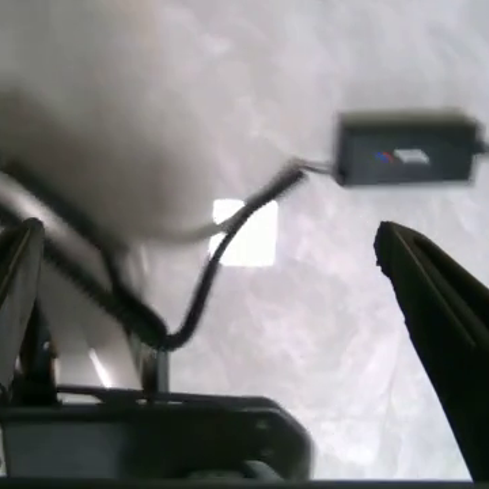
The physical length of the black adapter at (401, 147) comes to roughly 8in.
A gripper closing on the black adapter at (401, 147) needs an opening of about 4in.
